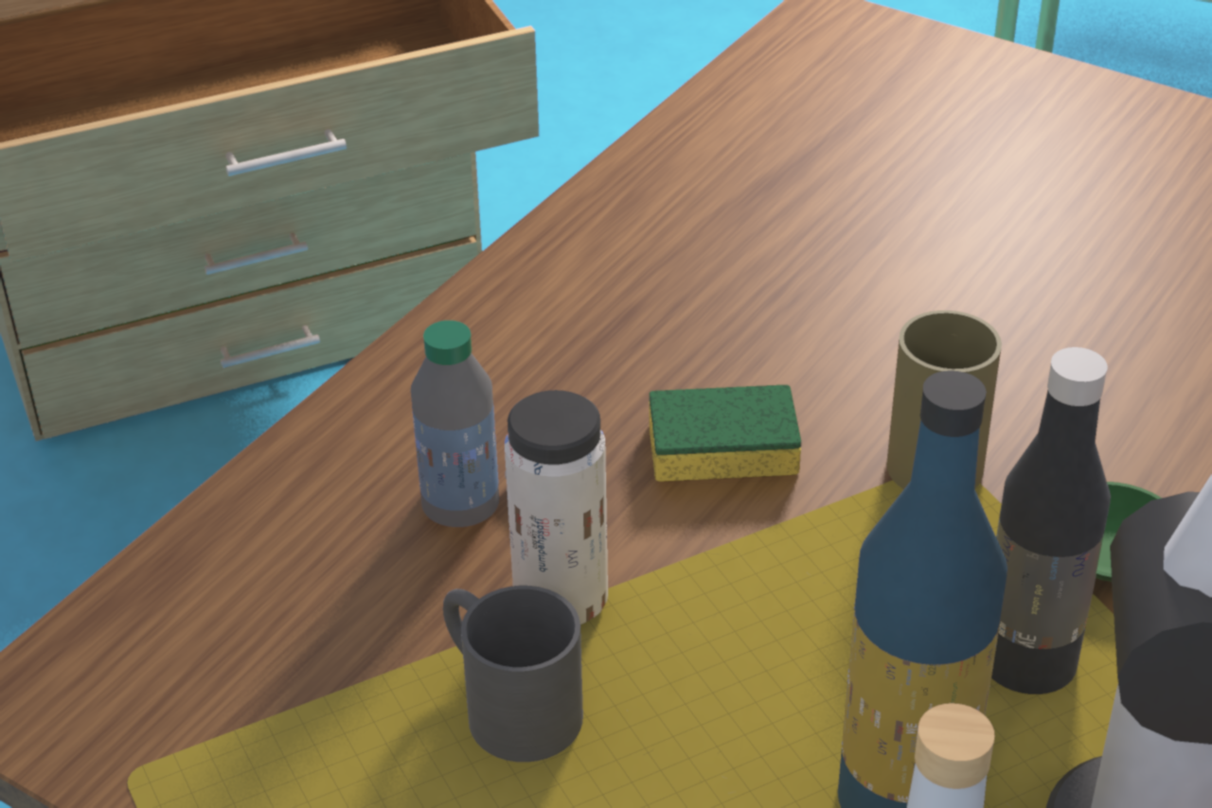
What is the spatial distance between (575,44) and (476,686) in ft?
7.79

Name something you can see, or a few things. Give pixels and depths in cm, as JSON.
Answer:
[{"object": "jar", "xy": [558, 498], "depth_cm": 118.5}, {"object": "mug", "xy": [519, 696], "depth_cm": 114.3}]

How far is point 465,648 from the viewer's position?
1.15 metres

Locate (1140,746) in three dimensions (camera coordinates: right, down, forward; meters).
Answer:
(0.271, 0.174, 1.017)

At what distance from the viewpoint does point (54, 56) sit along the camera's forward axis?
2356 millimetres

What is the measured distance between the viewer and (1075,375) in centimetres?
108.3

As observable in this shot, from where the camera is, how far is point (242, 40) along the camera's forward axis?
244.2cm

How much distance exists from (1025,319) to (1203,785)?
1.789ft

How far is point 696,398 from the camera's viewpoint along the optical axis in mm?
1390

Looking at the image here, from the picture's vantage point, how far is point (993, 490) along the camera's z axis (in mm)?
1357

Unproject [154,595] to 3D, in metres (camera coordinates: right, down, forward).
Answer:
(-0.290, 0.123, 1.291)

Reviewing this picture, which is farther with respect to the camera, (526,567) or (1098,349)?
(1098,349)

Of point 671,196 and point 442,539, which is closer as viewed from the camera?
point 442,539

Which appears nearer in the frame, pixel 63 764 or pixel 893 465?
pixel 63 764

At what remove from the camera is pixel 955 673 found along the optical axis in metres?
1.04

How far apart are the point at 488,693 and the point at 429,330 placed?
0.816ft

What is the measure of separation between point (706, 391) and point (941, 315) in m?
0.17

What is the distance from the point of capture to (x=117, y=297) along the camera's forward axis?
2.52 m
